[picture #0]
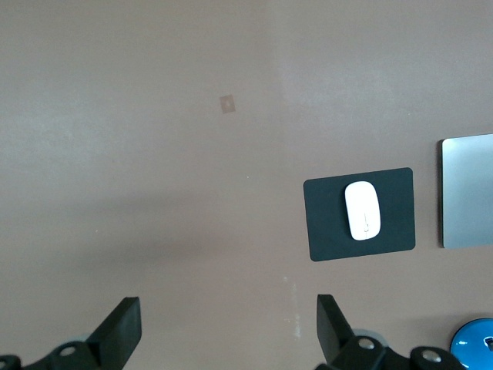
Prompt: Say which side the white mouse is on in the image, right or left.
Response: Right

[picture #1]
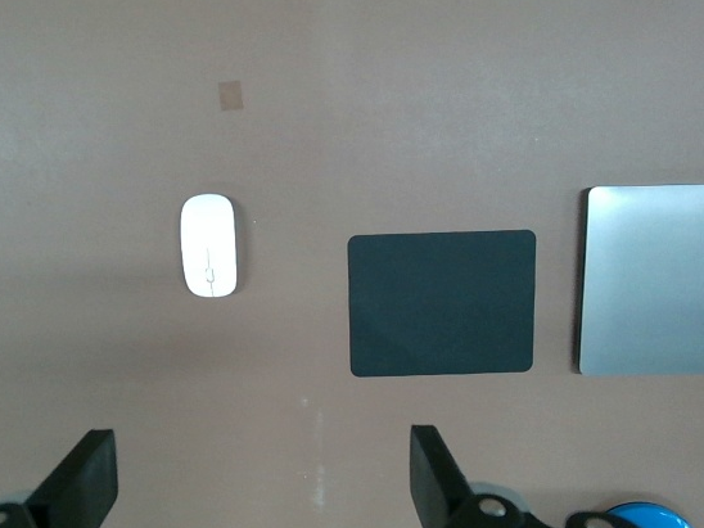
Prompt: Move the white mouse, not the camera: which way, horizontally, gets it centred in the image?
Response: Right

